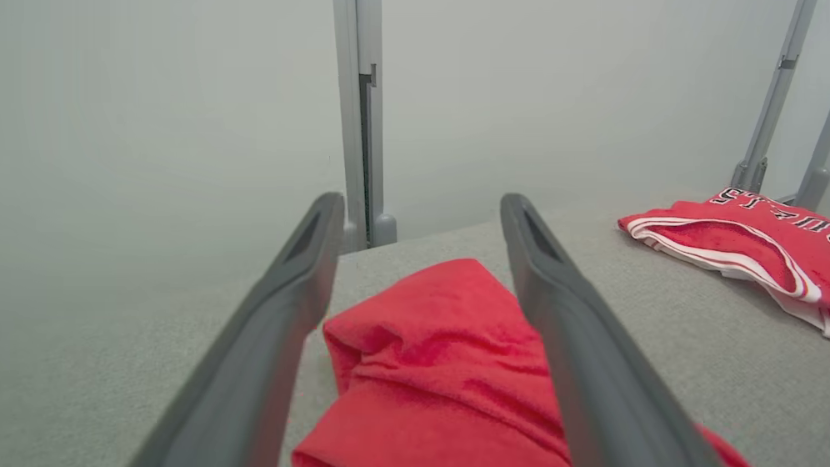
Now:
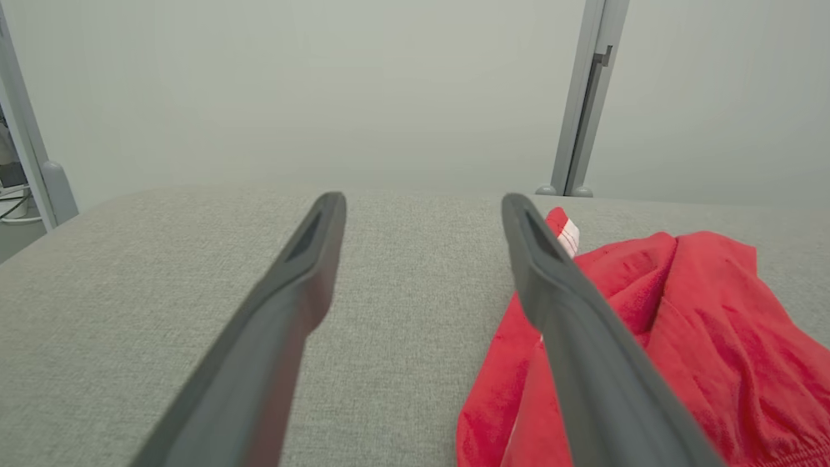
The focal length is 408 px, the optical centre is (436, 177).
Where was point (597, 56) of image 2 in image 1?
[363, 76]
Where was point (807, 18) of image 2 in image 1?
[551, 16]
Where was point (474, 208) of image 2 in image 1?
[201, 324]
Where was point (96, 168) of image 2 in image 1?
out of view
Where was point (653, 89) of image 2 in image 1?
[429, 102]
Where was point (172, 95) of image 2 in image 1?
out of view
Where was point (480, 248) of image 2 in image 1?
hidden
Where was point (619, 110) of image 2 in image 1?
[400, 129]
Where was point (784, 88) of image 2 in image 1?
[546, 83]
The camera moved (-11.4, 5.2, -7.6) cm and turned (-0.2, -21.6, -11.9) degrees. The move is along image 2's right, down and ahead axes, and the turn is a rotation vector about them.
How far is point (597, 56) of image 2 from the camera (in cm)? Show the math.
Match in image 1: (363, 76)
Lens distortion: small
With the camera's turn undone = (363, 76) rotated by (0.2, 21.6, 11.9) degrees = (541, 76)
Disparity in x = 541 − 597 = -56 px
Pixels from centre = 541 − 436 = 105 px
Depth = (focal length × move right − pixels from centre × move ahead) ÷ disparity = (408 × (-11.4) − 105 × (-7.6)) ÷ (-56) = (-4651.2 − (-798)) ÷ (-56) = -3853.2 ÷ (-56) = 68.8 cm
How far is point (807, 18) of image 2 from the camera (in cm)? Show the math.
Match in image 1: (551, 16)
Lens distortion: too large to triangulate
Estimated depth ≈ 63.6 cm
